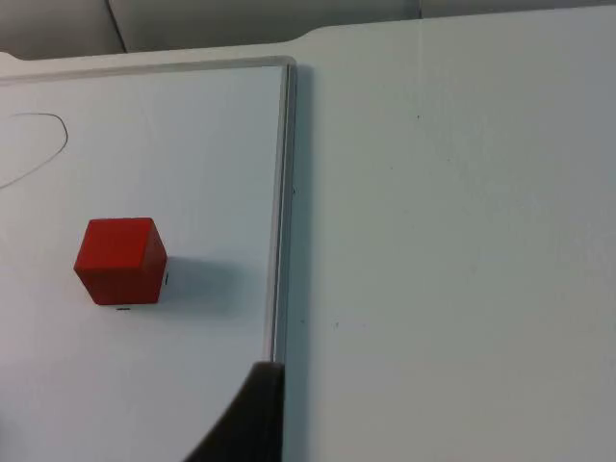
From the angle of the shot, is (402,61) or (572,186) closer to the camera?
(572,186)

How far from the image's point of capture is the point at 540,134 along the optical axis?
22.28 inches

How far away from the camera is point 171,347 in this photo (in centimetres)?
44.2

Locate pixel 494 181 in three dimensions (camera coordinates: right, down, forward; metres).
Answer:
(0.168, -0.060, 0.530)

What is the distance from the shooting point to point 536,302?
44.3 centimetres

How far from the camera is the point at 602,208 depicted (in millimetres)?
497

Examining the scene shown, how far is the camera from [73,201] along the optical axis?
1.831 ft

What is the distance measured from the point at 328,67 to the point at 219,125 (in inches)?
6.05

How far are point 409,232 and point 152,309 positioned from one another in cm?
22.2

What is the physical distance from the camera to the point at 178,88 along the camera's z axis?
66.7cm

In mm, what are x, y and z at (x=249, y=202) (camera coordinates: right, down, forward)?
(-52, -42, 536)

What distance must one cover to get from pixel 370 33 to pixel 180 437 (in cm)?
52.9

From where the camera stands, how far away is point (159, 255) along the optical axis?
472 mm

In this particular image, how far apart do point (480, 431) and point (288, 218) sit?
23.9cm

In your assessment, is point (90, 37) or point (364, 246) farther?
point (90, 37)

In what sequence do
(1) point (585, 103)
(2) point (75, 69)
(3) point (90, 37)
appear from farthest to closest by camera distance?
(3) point (90, 37), (2) point (75, 69), (1) point (585, 103)

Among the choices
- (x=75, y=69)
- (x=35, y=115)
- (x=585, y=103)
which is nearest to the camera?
(x=585, y=103)

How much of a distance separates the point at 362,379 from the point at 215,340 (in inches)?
4.51

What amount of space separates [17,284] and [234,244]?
184 mm

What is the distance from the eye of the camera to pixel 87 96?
0.67 m

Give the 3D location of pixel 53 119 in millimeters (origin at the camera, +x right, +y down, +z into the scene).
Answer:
(-277, -140, 647)

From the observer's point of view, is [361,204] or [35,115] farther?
[35,115]

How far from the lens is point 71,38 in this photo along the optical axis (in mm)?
809
